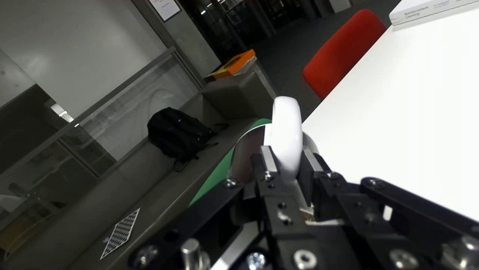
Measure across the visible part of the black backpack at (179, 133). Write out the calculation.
Real size ≈ 35.0 cm
Edges: (161, 150), (196, 118)
Apparent size = √((196 − 161)² + (150 − 118)²) = 47 px
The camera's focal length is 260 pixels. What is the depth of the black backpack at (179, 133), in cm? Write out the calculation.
Depth = focal length × real size / apparent size = 260 × 35.0 / 47 = 193.6 cm
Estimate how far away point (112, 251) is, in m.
1.404
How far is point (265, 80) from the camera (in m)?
2.373
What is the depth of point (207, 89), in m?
2.087
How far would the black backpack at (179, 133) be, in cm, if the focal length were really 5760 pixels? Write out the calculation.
Depth = focal length × real size / apparent size = 5760 × 35.0 / 47 = 4289.4 cm
